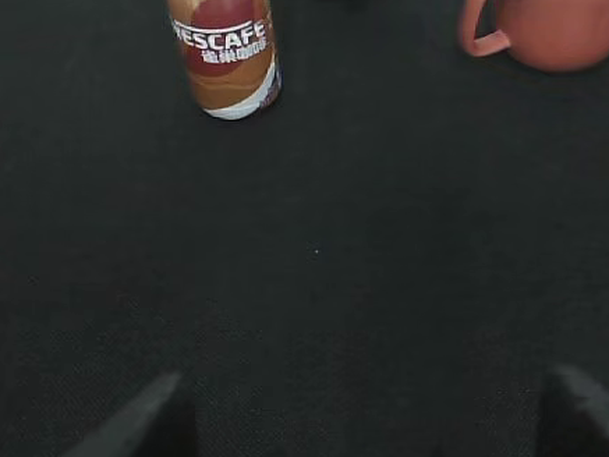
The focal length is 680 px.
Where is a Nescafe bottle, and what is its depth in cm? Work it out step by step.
Pixel: (219, 43)
Edges: (181, 50), (273, 34)
Size in pixels = sqrt((273 - 181)^2 + (50 - 34)^2) = 93 px
True size: about 3.7 cm
Depth = focal length * true size / size in pixels = 680 * 3.7 / 93 = 27.1 cm
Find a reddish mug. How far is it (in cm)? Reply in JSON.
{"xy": [553, 14], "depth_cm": 27.9}
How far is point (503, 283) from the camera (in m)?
0.243
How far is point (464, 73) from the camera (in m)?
0.316
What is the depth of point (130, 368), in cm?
22.8
